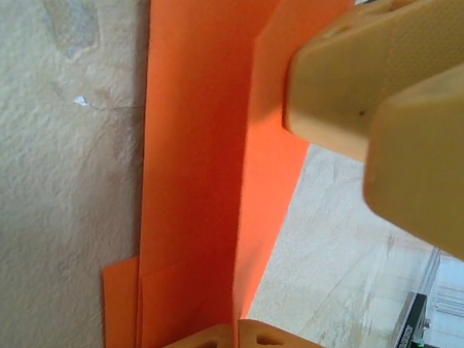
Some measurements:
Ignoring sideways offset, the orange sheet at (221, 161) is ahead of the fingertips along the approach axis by 16 millimeters.
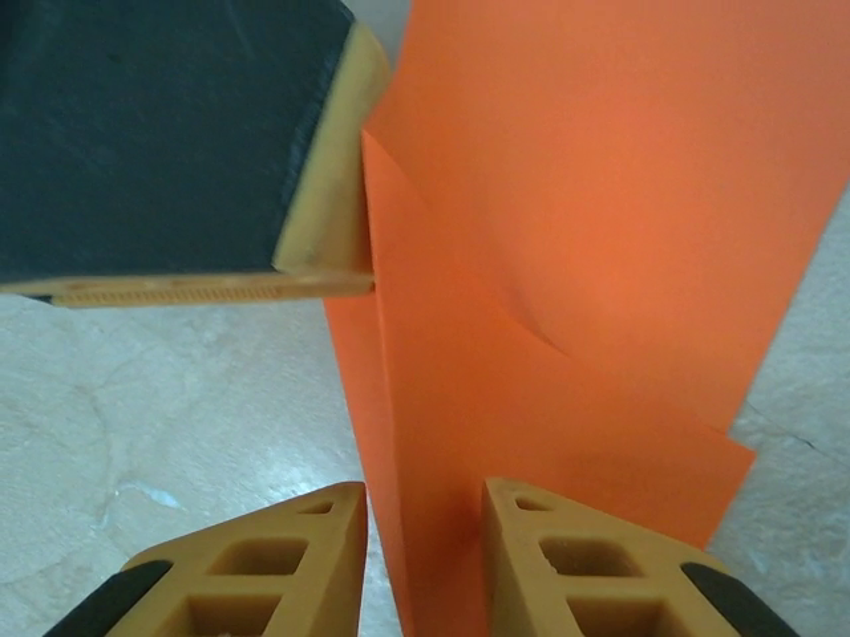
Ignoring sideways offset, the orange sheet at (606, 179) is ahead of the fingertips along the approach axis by 36 millimeters.
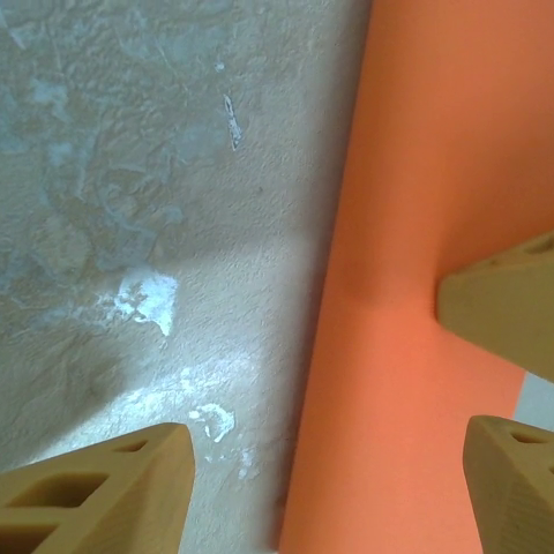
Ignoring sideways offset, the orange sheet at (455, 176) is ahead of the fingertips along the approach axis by 49 millimeters.
